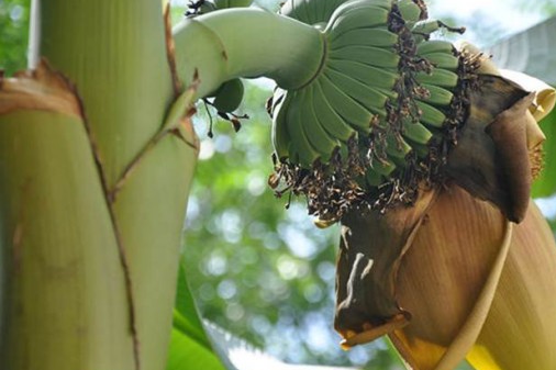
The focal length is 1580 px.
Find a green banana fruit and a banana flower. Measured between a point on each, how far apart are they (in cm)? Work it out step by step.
Green banana fruit: pixel (299, 133), depth: about 124.9 cm
Banana flower: pixel (467, 256), depth: about 127.7 cm
Gap across the image: about 16.7 cm
Depth gap = 127.7 - 124.9 = 2.8 cm
Distance = sqrt(gap across the image^2 + depth gap^2) = sqrt(16.7^2 + 2.8^2) = 16.9 cm
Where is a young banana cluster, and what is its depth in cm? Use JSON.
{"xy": [365, 97], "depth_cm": 121.5}
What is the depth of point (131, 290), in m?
0.95
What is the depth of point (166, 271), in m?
0.98
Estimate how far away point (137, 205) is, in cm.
96.6
